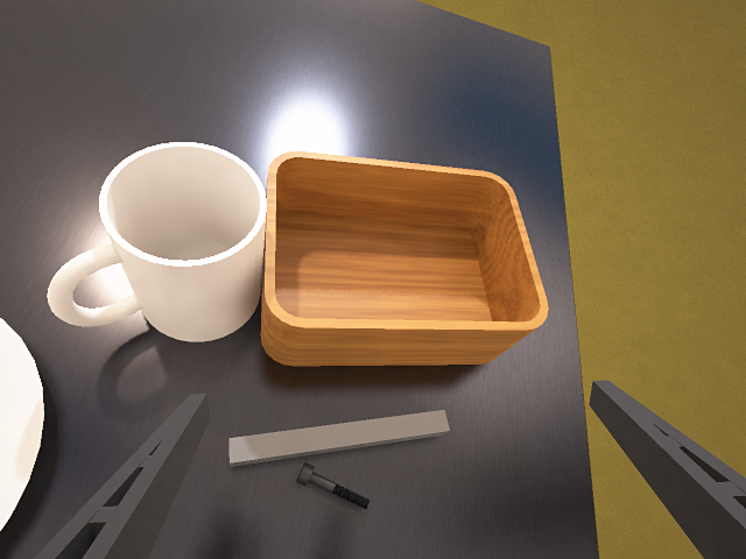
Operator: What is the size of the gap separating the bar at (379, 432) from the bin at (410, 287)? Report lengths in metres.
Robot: 0.03
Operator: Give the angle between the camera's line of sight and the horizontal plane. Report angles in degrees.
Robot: 57
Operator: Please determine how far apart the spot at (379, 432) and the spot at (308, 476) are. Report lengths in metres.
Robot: 0.05
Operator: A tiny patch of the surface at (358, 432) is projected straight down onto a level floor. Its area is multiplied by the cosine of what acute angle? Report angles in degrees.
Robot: 0
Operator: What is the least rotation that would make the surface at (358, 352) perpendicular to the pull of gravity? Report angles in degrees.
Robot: 90
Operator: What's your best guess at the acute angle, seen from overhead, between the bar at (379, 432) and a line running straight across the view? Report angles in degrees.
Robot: 10
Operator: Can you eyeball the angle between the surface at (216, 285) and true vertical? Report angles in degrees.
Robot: 0
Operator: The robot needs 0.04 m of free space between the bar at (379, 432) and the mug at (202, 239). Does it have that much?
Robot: Yes.
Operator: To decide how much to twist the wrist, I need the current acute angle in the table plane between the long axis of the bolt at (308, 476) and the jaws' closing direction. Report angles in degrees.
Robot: 25
